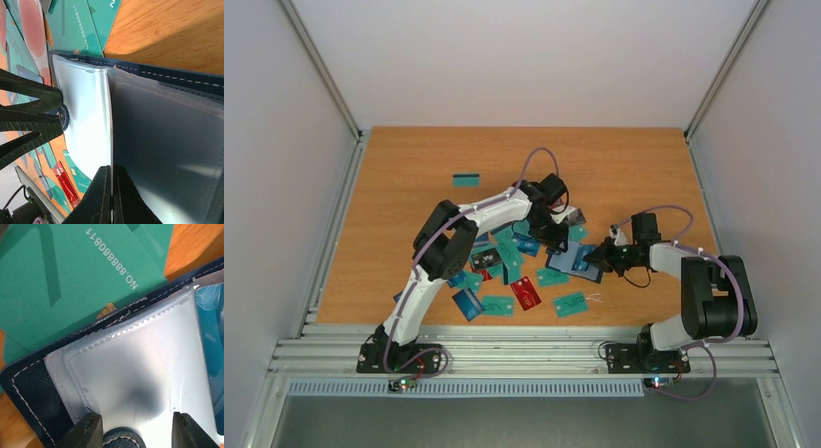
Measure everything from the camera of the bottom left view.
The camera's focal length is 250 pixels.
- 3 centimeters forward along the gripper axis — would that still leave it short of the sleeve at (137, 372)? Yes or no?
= no
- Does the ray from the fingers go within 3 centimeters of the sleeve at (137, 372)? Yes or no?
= yes
